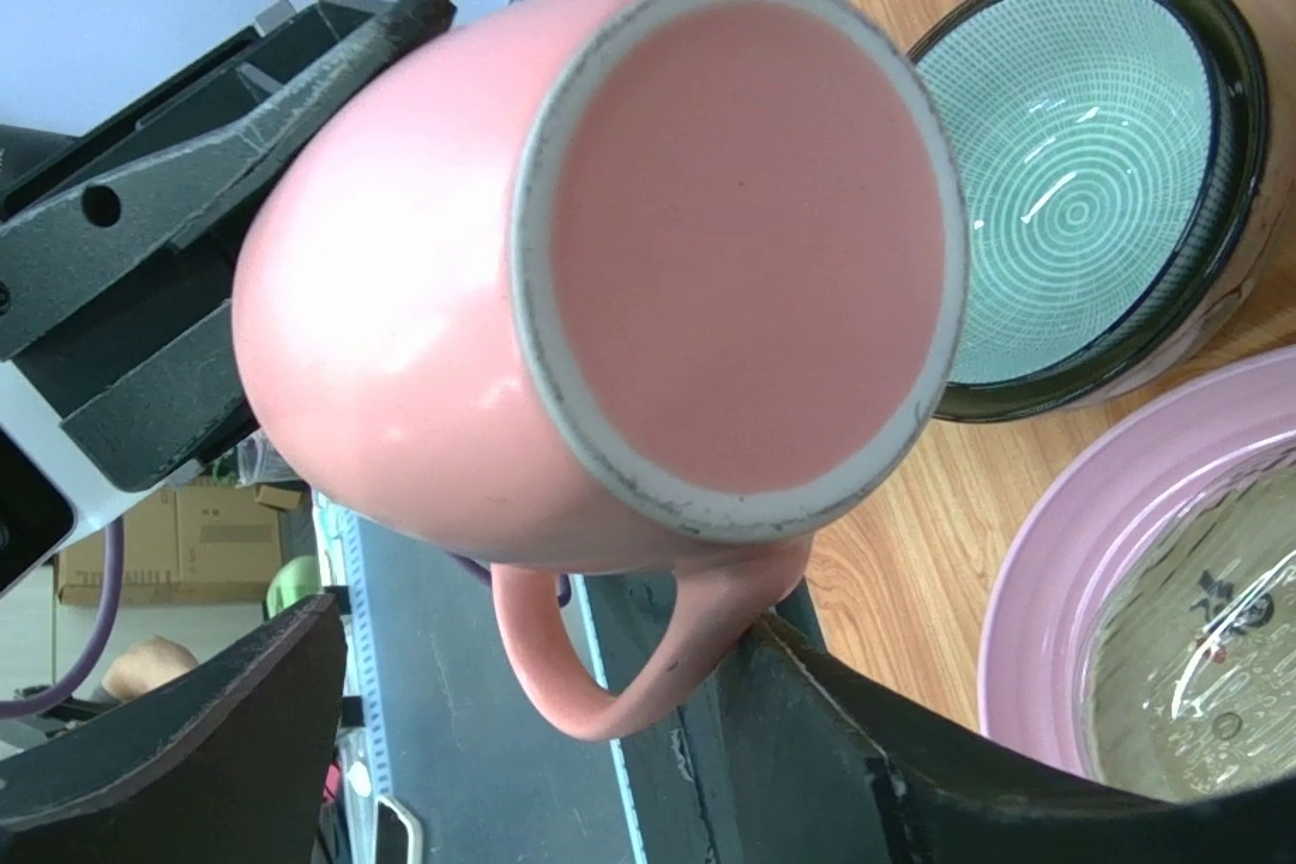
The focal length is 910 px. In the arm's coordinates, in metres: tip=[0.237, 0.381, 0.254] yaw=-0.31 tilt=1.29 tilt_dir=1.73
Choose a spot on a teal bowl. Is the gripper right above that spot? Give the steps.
Teal bowl: at (1096, 171)
Spot straight below the gripper: (1152, 617)
Offset right in the picture ≈ 0.012 m, ignoring height (the point only appears left of the landing spot because of the viewpoint)
Offset up in the picture ≈ 0.126 m
Picture right, in the arm's axes = (cos(yaw), sin(yaw)) = (cos(-0.31), sin(-0.31)) = (0.952, -0.305)
Picture up, in the arm's axes = (-sin(yaw), cos(yaw)) = (0.305, 0.952)
Move = offset right × picture right + offset up × picture up = 0.012 × (0.952, -0.305) + 0.126 × (0.305, 0.952) = (0.050, 0.116) m
Goal = tip + move = (0.237, 0.381) + (0.050, 0.116) = (0.287, 0.497) m
Length of the move = √(0.050² + 0.116²) = 0.126 m
Lined up (within 0.02 m)? 0.126 ≥ 0.02, so no
